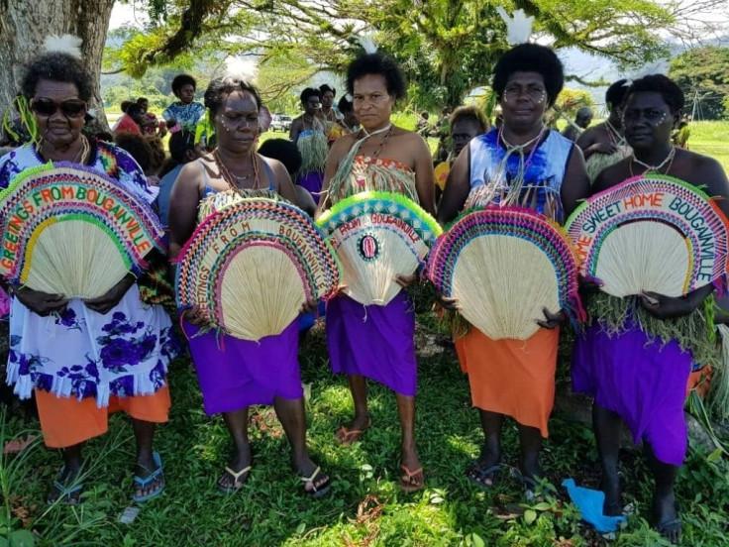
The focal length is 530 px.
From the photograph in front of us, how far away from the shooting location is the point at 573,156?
237 cm

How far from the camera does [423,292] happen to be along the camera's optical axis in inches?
114

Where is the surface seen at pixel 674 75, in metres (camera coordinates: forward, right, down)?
(23.00, 13.31, -8.50)

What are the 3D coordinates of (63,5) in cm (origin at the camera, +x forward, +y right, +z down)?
(450, -253, -225)

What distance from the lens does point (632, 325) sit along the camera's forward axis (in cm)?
228

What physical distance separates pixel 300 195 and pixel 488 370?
1.62 metres

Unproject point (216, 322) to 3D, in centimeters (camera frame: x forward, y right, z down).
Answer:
(234, -65, 21)

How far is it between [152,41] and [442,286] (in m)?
10.4

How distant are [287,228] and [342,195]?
1.60 feet

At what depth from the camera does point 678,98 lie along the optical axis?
2256mm

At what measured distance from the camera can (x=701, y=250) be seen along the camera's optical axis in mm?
2117

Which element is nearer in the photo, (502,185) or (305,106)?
(502,185)

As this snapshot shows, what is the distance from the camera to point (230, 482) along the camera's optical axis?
278 centimetres

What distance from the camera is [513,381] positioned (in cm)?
250

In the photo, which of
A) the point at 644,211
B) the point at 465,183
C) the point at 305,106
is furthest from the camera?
the point at 305,106

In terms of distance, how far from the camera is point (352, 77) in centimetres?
266

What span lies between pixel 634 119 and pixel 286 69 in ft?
57.6

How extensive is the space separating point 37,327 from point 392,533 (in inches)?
72.4

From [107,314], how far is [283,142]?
7.49ft

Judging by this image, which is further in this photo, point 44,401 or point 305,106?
point 305,106

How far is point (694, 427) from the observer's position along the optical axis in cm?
281

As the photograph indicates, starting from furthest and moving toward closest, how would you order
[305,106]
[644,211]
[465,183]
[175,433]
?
1. [305,106]
2. [175,433]
3. [465,183]
4. [644,211]
